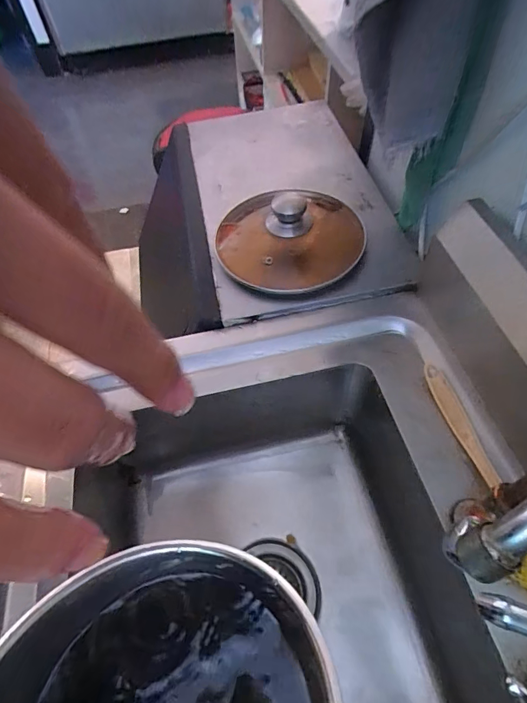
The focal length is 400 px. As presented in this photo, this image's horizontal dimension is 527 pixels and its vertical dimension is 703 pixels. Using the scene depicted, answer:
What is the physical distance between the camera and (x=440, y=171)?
1.416 ft

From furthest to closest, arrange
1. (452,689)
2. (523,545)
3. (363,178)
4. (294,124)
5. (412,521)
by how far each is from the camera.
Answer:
(294,124), (363,178), (412,521), (452,689), (523,545)

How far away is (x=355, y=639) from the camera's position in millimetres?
439

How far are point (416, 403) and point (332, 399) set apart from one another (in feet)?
0.364

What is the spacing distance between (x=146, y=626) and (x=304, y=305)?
1.089ft

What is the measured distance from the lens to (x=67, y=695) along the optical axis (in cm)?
25.7

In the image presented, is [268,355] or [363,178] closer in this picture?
[268,355]

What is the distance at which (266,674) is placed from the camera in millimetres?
251

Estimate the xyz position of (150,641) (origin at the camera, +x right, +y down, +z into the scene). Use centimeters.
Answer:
(-7.5, 19.2, 26.8)

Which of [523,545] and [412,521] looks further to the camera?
[412,521]

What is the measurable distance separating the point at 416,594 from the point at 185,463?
314 mm

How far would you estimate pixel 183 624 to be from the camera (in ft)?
0.885

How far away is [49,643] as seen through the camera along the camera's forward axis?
26.4cm

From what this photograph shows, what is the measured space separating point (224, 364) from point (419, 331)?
21.6 centimetres

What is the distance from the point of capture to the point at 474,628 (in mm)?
417

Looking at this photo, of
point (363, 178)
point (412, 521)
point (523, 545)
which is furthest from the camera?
point (363, 178)

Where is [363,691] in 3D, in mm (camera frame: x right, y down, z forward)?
(101, 345, 409)

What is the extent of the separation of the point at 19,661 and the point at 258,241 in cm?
44.0

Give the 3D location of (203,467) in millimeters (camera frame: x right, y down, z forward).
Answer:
(-81, 155, 541)

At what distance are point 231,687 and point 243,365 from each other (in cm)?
26.7

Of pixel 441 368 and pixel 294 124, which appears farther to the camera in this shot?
pixel 294 124

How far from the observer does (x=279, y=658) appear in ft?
0.831

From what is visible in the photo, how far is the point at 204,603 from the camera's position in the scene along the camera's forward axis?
271 millimetres
